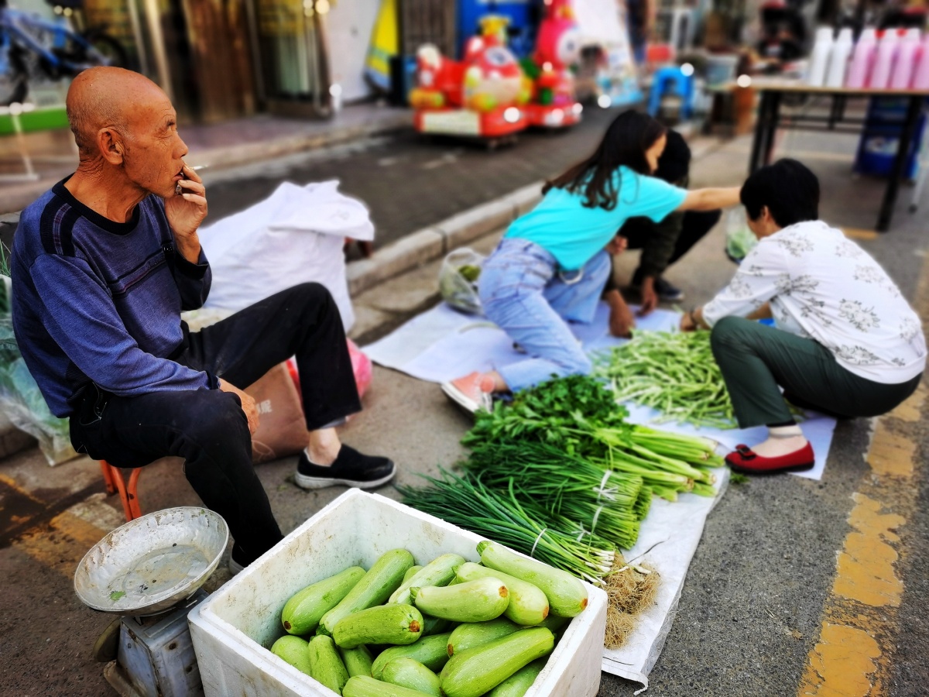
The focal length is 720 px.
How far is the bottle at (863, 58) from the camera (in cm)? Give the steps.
Edges: (869, 28), (853, 88)
Real size ≈ 32.1 cm
Size in the image = √((869 − 853)² + (88 − 28)²) = 62 px
Distance = focal length × real size ÷ size in the image = 720 × 32.1 ÷ 62 = 372.8 cm
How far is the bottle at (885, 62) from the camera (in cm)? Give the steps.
Edges: (891, 28), (876, 88)
Real size ≈ 32.1 cm
Size in the image = √((891 − 876)² + (88 − 28)²) = 62 px
Distance = focal length × real size ÷ size in the image = 720 × 32.1 ÷ 62 = 372.8 cm
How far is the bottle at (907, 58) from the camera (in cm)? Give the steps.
Edges: (913, 28), (898, 89)
Real size ≈ 32.6 cm
Size in the image = √((913 − 898)² + (89 − 28)²) = 63 px
Distance = focal length × real size ÷ size in the image = 720 × 32.6 ÷ 63 = 372.6 cm
